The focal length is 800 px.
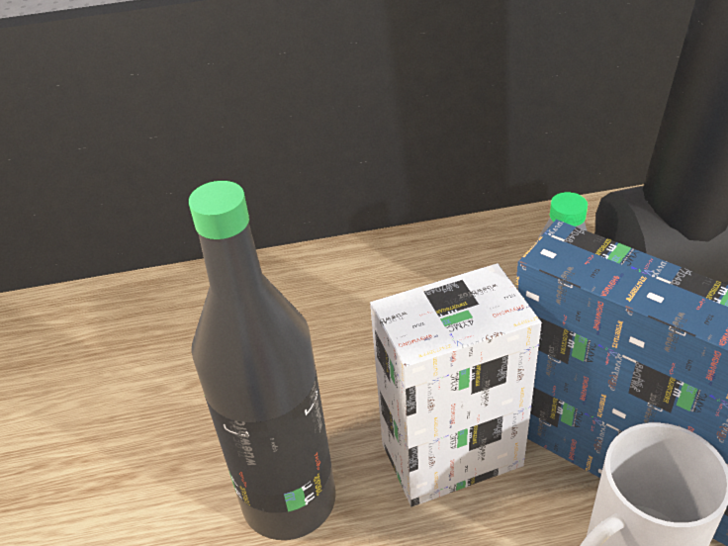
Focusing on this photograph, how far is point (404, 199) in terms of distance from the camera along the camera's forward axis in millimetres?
857

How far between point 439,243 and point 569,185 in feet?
0.537

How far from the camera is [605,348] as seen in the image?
545 millimetres

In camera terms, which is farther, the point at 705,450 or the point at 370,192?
the point at 370,192

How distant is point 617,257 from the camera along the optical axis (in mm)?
545

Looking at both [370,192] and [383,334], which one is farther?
[370,192]

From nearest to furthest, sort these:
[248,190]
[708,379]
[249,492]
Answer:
[708,379]
[249,492]
[248,190]

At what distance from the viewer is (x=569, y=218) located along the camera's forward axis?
659 mm

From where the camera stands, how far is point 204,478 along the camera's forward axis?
0.660m

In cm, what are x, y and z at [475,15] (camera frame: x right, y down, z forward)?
(10.1, -23.4, 73.0)

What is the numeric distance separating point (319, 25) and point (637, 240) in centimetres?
33.0

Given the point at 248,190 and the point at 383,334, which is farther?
the point at 248,190

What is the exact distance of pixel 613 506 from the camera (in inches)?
20.35

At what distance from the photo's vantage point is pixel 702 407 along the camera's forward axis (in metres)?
0.520

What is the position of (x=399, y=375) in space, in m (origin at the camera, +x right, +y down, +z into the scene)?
(0.023, 0.068, 0.534)

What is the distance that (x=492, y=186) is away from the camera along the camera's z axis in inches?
34.13

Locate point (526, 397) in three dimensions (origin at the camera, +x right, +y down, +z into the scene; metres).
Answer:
(0.119, 0.090, 0.584)

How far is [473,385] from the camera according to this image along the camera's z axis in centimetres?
55.1

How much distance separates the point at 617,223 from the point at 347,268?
0.279 meters

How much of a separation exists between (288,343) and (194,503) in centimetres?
22.5

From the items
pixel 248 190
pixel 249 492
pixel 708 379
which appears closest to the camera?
pixel 708 379

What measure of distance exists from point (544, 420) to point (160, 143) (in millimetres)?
429

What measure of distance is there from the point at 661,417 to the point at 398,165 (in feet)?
1.265
